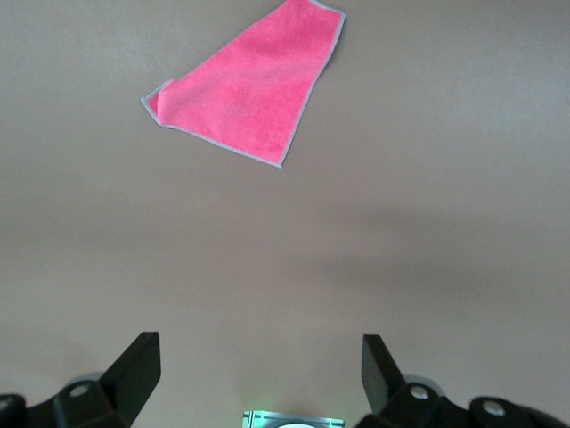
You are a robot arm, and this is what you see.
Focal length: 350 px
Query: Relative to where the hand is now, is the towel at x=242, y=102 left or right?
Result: It's left for the towel.
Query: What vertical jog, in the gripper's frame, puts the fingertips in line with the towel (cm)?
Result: Around 18.3 cm up, I think.
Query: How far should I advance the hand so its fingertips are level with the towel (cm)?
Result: 35.4 cm forward.
